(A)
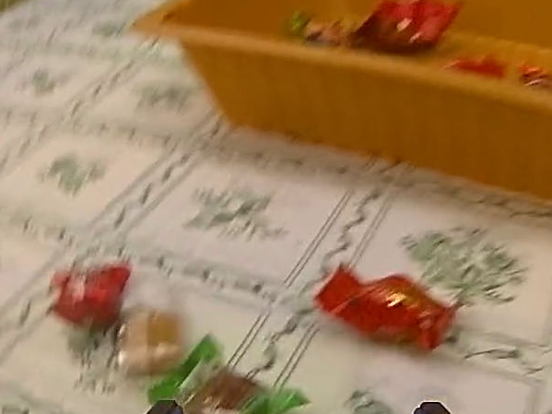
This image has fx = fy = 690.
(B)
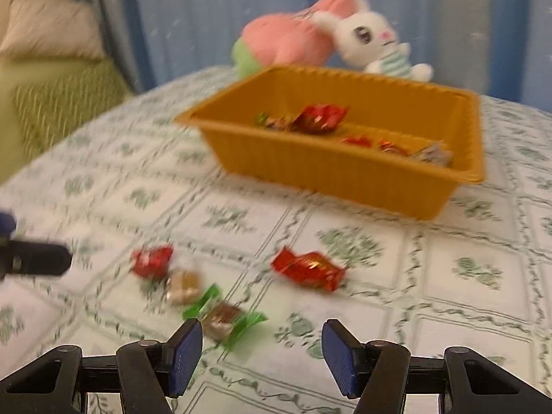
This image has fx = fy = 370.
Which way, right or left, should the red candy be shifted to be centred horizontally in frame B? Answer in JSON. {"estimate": "right"}
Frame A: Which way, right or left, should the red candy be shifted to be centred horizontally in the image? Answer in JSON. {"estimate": "right"}
